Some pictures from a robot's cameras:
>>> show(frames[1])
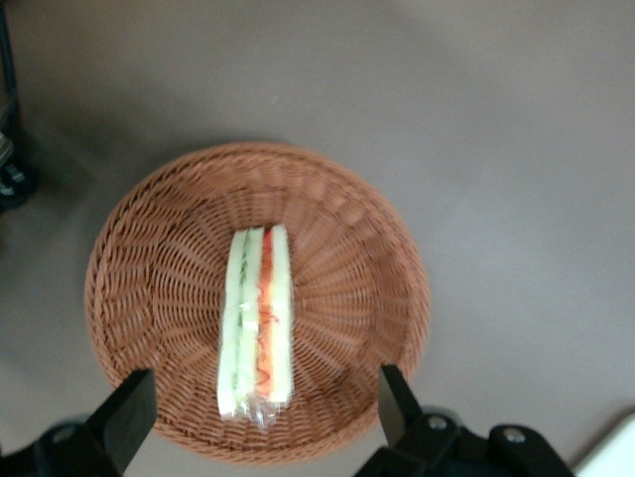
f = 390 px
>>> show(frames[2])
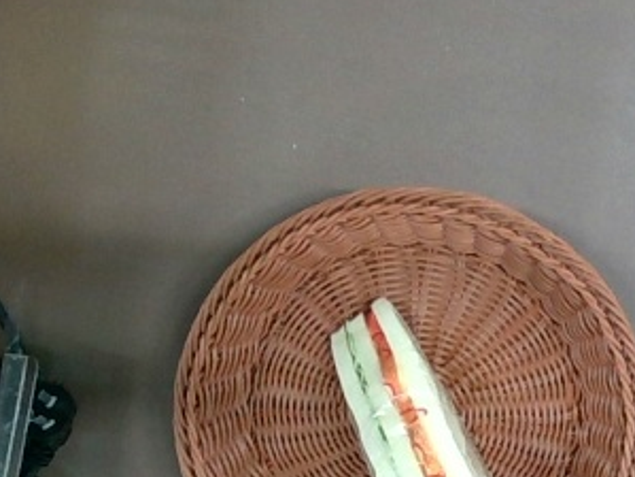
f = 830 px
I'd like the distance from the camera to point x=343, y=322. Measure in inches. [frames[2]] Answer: 21.2
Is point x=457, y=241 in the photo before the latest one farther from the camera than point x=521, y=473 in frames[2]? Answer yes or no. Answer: no
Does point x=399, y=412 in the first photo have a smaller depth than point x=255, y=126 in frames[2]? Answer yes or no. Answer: yes
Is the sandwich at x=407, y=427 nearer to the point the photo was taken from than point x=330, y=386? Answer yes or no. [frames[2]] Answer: yes
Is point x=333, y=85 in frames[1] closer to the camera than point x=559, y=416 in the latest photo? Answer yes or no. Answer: yes
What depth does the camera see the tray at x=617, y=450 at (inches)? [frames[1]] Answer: 16.4
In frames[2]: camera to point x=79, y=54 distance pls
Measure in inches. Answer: 22.3
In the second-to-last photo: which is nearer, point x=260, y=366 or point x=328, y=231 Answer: point x=260, y=366
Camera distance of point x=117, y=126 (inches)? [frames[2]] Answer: 22.3
